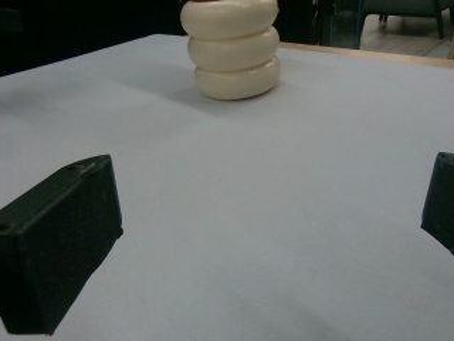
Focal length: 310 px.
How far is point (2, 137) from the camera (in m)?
0.330
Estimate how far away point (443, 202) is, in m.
0.083
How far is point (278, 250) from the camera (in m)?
0.170
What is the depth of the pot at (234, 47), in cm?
33.1
